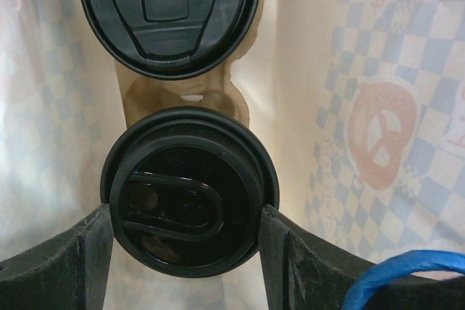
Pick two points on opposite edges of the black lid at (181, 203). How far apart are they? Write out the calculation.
Actual span: about 8.1 cm
Endpoints: (152, 268), (222, 115)
Apparent span = sqrt((222 - 152)^2 + (268 - 115)^2) = 168 px
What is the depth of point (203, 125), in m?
0.142
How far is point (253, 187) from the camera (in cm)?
13.7
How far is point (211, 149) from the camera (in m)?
0.134
